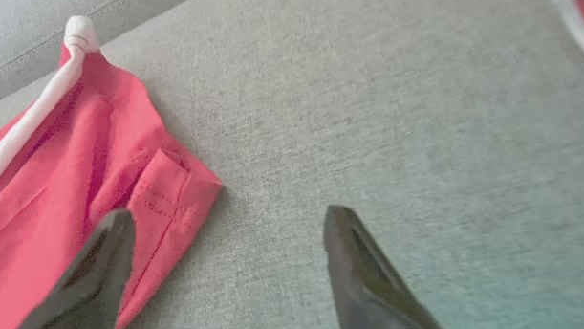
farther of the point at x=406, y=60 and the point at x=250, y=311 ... the point at x=406, y=60
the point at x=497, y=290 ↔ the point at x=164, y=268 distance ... 9.9 centimetres
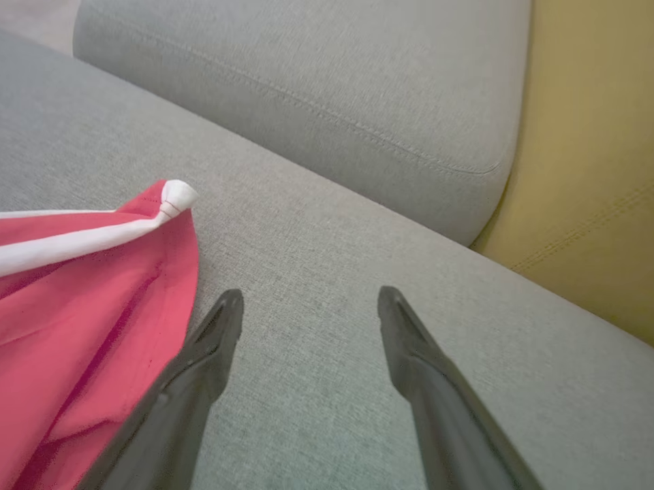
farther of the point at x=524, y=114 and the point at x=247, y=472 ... the point at x=524, y=114
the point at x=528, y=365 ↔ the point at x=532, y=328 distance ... 3.1 centimetres
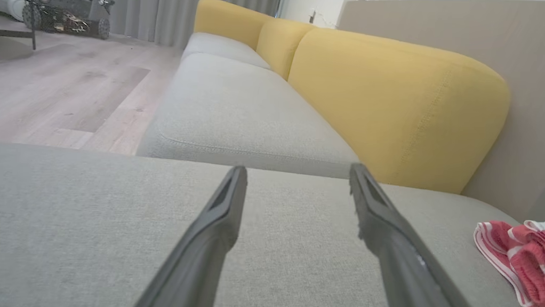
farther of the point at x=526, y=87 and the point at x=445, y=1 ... the point at x=445, y=1
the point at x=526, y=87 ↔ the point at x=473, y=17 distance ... 33.1 centimetres
